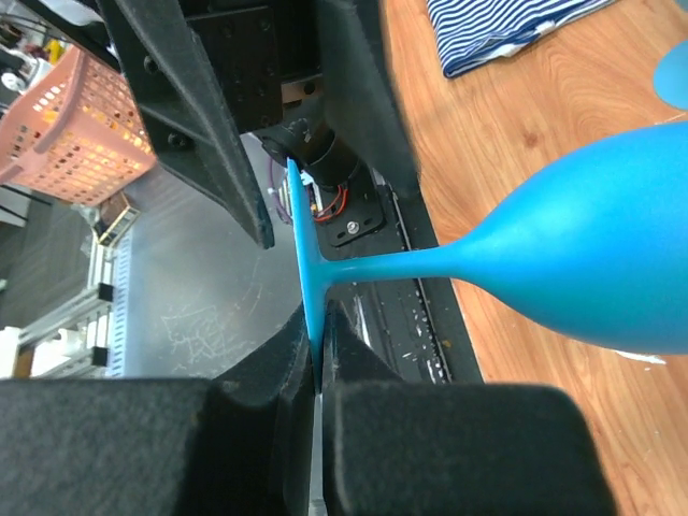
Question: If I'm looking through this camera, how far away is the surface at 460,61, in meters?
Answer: 0.452 m

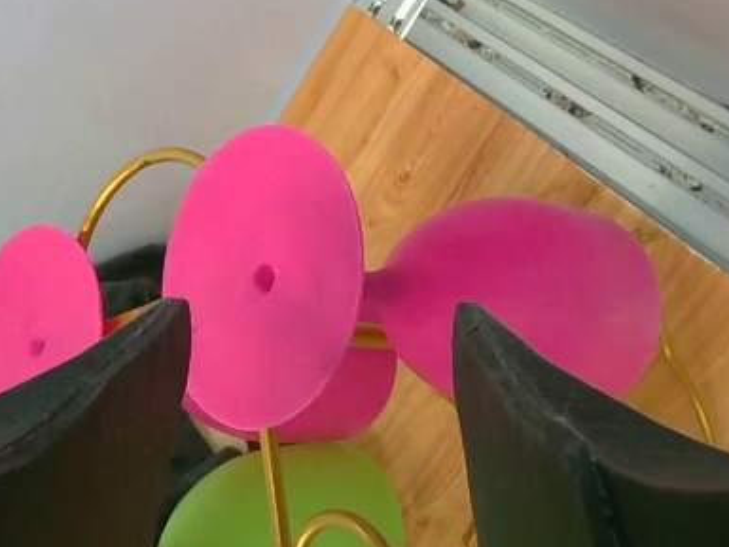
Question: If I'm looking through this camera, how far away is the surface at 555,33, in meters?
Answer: 0.546 m

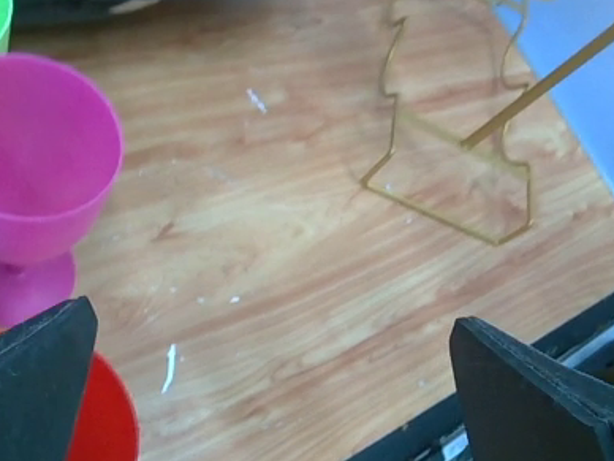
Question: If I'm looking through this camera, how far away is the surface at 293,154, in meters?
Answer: 0.536 m

